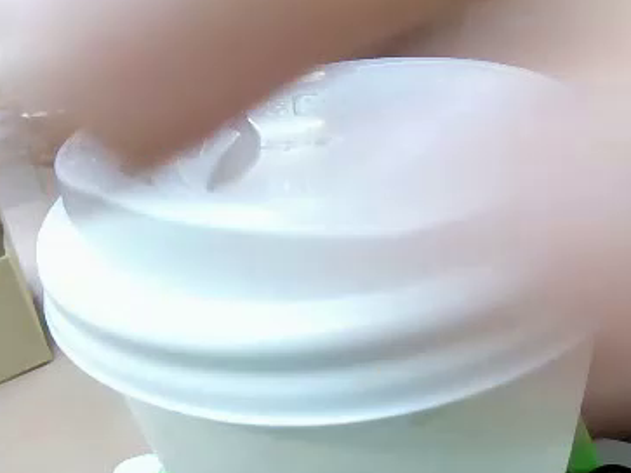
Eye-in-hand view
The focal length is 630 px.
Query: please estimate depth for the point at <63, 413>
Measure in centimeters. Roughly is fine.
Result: 40 cm
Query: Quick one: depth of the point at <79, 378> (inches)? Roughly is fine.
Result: 17 in
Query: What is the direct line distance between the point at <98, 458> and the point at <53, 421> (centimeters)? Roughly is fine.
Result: 6 cm
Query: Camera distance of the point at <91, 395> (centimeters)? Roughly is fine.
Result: 41 cm
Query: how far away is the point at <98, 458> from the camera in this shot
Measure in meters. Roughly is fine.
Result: 0.35 m
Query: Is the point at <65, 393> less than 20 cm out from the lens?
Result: no
